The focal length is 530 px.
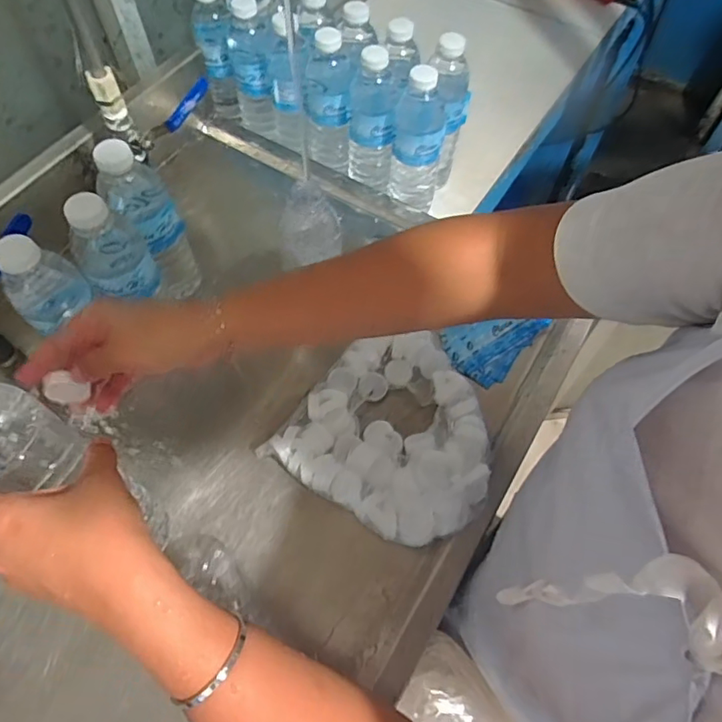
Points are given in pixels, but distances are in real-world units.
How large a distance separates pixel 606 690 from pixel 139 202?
1.660 ft

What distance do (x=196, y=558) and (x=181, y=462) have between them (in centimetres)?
9.5

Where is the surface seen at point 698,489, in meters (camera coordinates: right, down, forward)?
(0.154, 0.058, 0.241)

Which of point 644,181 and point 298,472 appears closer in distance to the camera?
point 644,181

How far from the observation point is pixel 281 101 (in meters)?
0.682

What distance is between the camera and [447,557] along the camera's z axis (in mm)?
510

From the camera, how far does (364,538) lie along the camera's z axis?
20.97 inches

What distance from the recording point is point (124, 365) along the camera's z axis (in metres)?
0.378

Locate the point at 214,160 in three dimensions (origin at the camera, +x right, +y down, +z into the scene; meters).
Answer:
(-0.203, -0.279, 0.737)

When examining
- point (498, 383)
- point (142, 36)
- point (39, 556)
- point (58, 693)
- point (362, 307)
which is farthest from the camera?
point (142, 36)

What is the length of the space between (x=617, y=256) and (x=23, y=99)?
2.227 feet

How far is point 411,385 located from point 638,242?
0.312m

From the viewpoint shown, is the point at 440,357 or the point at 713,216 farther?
the point at 440,357

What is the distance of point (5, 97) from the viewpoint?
60.9cm

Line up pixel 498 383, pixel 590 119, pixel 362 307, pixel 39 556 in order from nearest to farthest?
pixel 39 556 → pixel 362 307 → pixel 498 383 → pixel 590 119

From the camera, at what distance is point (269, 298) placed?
37.8 cm

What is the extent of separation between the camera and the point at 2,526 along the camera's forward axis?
291 millimetres

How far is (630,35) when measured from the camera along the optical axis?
1168 millimetres

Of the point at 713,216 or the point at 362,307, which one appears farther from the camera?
the point at 362,307

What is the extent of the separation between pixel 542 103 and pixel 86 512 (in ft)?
3.426

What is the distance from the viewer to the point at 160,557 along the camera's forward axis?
0.295 m

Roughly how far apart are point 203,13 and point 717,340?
71.8 centimetres

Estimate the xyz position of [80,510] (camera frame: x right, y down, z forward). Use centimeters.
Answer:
(-15.8, 8.4, 29.9)
